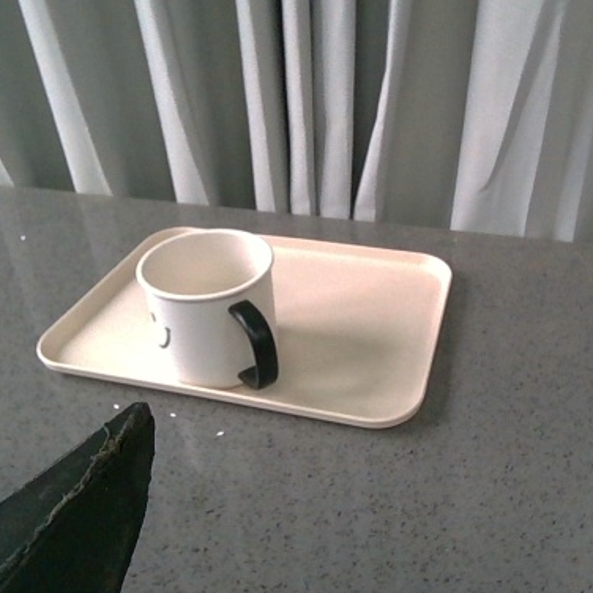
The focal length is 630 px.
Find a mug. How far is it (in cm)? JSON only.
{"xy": [207, 279], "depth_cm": 49.3}
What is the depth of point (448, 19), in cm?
56.8
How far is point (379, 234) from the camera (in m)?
0.67
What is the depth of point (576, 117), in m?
0.57
